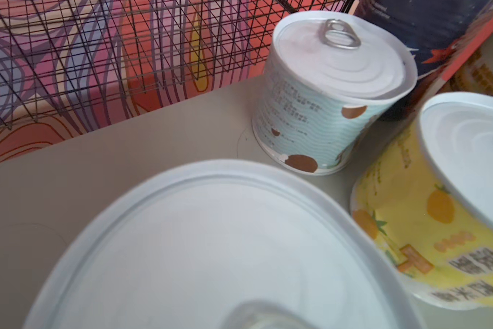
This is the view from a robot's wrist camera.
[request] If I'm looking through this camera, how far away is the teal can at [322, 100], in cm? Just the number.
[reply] 11.5
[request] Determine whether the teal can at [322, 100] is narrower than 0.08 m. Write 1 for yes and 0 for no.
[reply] 1
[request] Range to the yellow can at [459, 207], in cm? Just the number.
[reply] 8.4
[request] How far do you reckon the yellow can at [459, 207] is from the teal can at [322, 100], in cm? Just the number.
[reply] 6.0
